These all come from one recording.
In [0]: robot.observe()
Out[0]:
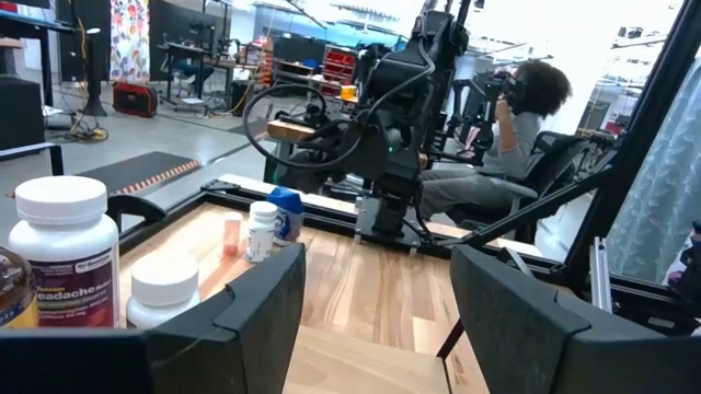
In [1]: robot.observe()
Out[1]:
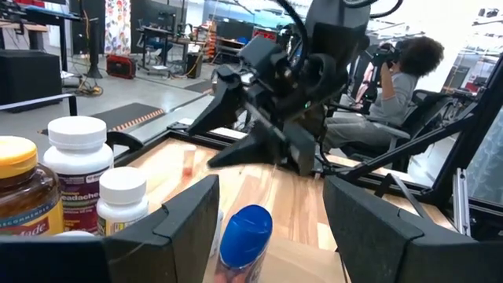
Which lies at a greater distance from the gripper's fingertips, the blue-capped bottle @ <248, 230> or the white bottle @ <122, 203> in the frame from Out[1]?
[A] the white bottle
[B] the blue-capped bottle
A

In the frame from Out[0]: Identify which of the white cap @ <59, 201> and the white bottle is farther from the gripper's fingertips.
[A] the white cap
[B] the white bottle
B

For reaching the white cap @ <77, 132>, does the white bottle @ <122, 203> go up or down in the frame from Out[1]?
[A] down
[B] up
B

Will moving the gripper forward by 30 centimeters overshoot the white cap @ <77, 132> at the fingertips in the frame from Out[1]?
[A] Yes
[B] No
A

